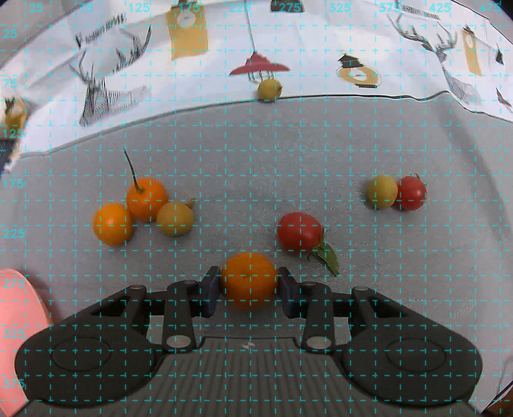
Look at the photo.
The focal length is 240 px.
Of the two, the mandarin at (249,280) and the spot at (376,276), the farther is the spot at (376,276).
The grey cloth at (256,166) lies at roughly 218 millimetres from the camera.
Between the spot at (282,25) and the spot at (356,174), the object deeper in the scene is the spot at (282,25).
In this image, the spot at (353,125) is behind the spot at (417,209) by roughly 46 millimetres.
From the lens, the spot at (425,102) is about 243 millimetres away.
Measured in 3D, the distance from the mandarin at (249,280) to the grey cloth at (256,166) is 122 millimetres.
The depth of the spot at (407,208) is 180 millimetres.
